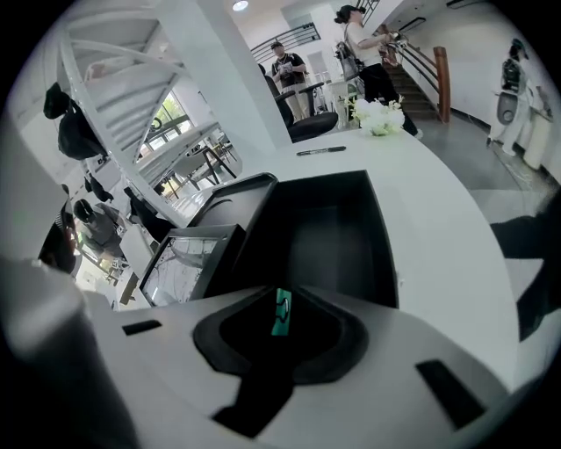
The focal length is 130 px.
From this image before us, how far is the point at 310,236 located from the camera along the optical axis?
171 millimetres

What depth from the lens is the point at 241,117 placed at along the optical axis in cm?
46.4

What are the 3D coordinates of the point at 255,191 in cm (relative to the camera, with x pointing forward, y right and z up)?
(17.4, -3.5, 4.5)

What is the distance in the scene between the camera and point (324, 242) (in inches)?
6.21

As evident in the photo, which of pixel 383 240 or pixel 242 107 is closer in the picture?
pixel 383 240

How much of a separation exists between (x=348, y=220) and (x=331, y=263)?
61mm

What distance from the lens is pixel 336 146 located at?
326 mm

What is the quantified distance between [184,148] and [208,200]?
0.986 m

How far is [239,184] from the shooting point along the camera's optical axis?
200mm

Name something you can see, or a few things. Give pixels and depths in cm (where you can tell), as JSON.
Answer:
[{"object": "open black box", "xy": [337, 233], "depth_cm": 15.7}, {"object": "pen", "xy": [321, 150], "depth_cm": 33.3}, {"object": "thin teal strip", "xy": [280, 313]}]

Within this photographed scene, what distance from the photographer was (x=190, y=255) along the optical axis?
0.118 meters

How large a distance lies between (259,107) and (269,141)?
0.508 feet

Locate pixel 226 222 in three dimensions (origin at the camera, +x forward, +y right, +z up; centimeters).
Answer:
(15.3, -6.5, 0.2)

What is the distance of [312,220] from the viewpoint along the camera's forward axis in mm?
186

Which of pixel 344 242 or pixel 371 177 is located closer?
pixel 344 242

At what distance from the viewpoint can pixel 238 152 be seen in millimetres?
613

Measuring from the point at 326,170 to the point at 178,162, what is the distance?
4.812ft

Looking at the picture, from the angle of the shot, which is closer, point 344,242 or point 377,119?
point 344,242
